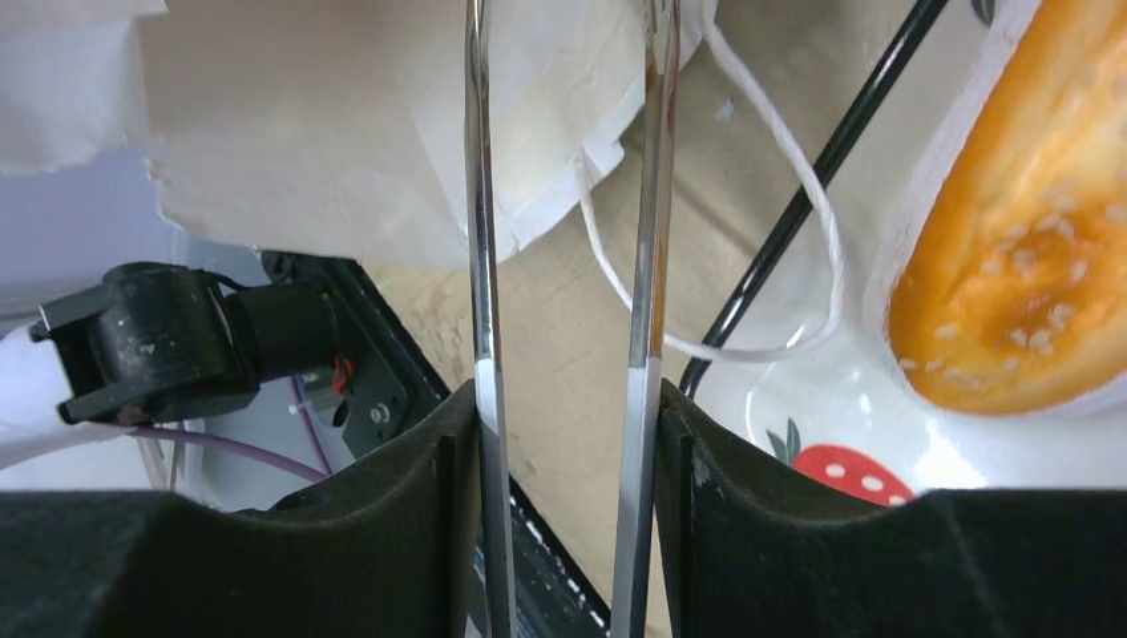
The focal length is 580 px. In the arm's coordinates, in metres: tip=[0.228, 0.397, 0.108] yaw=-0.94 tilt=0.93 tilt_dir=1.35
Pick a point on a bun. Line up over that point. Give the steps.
Bun: at (1008, 305)
Spot straight below the gripper: (716, 330)
Error right in the image: about 0.085 m
Error up in the image: about 0.025 m
Image right, in the arm's axes = (cos(yaw), sin(yaw)) = (cos(-0.94), sin(-0.94)) = (0.590, -0.808)
Image up, in the arm's axes = (-sin(yaw), cos(yaw)) = (0.808, 0.590)
Move = error right * image right + error up * image up = 0.085 * (0.590, -0.808) + 0.025 * (0.808, 0.590) = (0.070, -0.054) m
Goal = tip + move = (0.228, 0.397) + (0.070, -0.054) = (0.298, 0.343) m
Length of the move = sqrt(0.070^2 + (-0.054)^2) = 0.088 m
Lined up to begin with (within 0.02 m)? 0.088 >= 0.02, so no
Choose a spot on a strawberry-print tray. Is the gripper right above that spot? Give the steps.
Strawberry-print tray: at (819, 408)
Spot straight below the gripper: (716, 330)
Error right in the image: about 0.034 m
Error up in the image: about -0.026 m
Image right, in the arm's axes = (cos(yaw), sin(yaw)) = (cos(-0.94), sin(-0.94)) = (0.590, -0.808)
Image up, in the arm's axes = (-sin(yaw), cos(yaw)) = (0.808, 0.590)
Move = error right * image right + error up * image up = 0.034 * (0.590, -0.808) + (-0.026) * (0.808, 0.590) = (-0.001, -0.043) m
Goal = tip + move = (0.228, 0.397) + (-0.001, -0.043) = (0.227, 0.354) m
Length of the move = sqrt((-0.001)^2 + (-0.043)^2) = 0.043 m
Lined up (within 0.02 m)? 0.043 >= 0.02, so no
